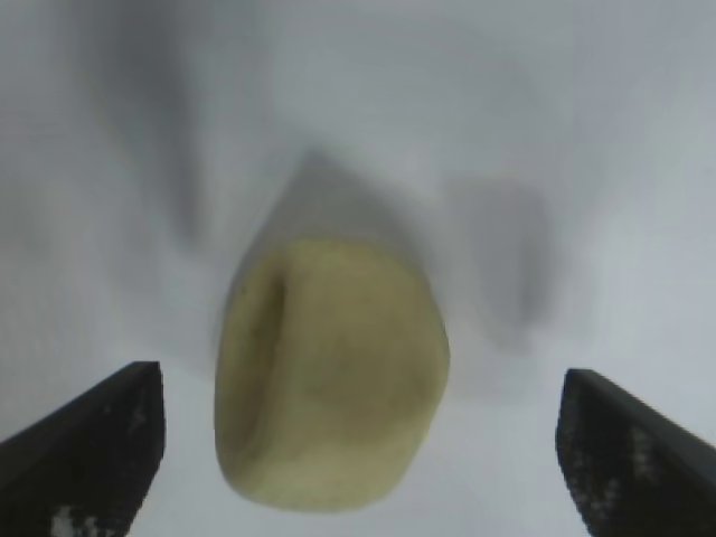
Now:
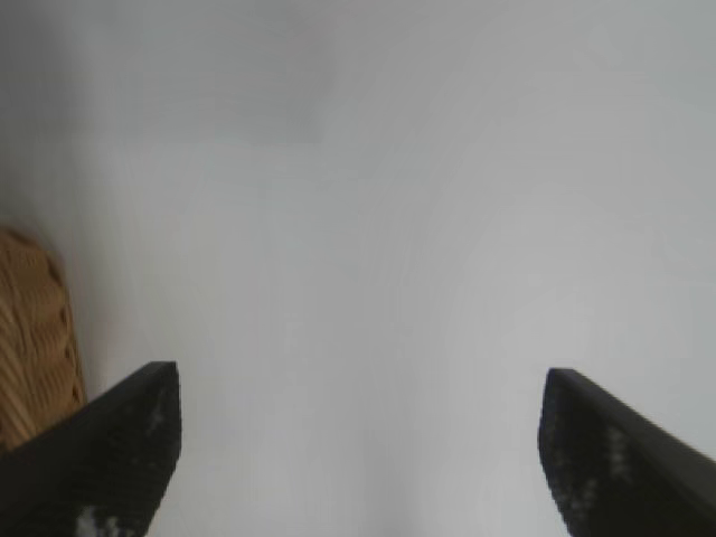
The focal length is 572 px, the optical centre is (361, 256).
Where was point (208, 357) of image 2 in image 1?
[51, 274]
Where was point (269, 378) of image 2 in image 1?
[162, 307]
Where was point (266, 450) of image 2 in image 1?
[175, 441]
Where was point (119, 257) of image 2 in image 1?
out of view
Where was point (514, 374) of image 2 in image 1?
[650, 265]
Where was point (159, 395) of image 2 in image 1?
on the gripper
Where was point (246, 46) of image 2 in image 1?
out of view
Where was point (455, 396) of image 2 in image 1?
[525, 320]
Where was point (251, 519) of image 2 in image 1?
out of view
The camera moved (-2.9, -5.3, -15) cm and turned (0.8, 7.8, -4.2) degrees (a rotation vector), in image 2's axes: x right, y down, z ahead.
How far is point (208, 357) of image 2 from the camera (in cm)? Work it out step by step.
Same point in image 1: (51, 274)
Lens distortion: small
With the camera's turn undone = (51, 274) rotated by (-0.8, -7.8, 4.2) degrees = (-59, 256)
Shift in x = -59 - 208 = -267 px
Pixels from centre = -59 - 361 = -420 px
Depth = (focal length * move right - pixels from centre * move ahead) / shift = (572 * (-2.9) - (-420) * (-15)) / (-267) = (-1658.8 - 6300) / (-267) = -7958.8 / (-267) = 29.8 cm
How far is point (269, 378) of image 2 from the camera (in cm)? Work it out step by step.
Same point in image 1: (162, 307)
Lens distortion: small
With the camera's turn undone = (162, 307) rotated by (-0.8, -7.8, 4.2) degrees = (66, 300)
Shift in x = 66 - 269 = -203 px
Pixels from centre = 66 - 361 = -295 px
Depth = (focal length * move right - pixels from centre * move ahead) / shift = (572 * (-2.9) - (-295) * (-15)) / (-203) = (-1658.8 - 4425) / (-203) = -6083.8 / (-203) = 30.0 cm
